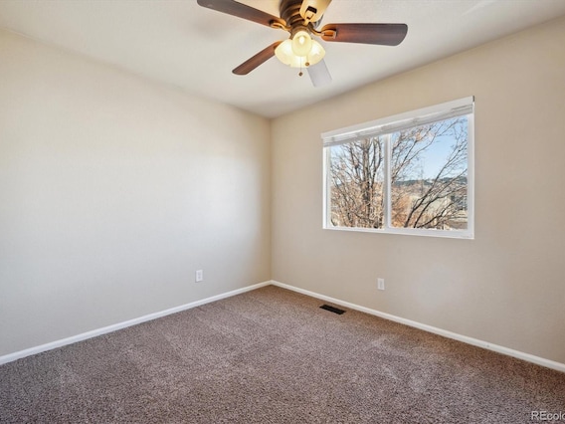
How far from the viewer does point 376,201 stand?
2.99 m

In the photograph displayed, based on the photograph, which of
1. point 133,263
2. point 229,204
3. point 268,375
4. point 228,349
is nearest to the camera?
point 268,375

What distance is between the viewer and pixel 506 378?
184 cm

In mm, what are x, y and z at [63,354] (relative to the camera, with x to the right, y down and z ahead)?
(-1685, 1095, 2061)

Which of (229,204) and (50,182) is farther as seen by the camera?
(229,204)

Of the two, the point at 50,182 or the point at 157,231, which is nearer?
the point at 50,182

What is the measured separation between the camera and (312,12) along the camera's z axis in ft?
4.83

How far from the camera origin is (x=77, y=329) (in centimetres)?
228

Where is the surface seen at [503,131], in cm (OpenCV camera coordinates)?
(170, -61, 213)

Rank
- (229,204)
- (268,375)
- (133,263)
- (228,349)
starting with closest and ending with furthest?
(268,375), (228,349), (133,263), (229,204)

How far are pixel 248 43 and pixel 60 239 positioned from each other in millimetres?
2180

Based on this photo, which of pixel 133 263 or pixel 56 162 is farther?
pixel 133 263

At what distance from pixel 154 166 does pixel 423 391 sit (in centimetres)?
287

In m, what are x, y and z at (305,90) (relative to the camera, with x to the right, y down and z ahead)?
(0.25, -1.33, 2.98)

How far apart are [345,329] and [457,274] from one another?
3.55 feet

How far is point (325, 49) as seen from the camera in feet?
7.29

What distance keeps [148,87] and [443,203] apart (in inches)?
120

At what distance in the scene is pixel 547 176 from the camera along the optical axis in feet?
6.44

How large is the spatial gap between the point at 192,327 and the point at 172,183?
1.47 m

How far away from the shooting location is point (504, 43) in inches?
83.3

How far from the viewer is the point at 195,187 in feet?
10.2

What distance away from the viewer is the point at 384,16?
1.87 meters

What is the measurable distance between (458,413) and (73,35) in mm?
3567
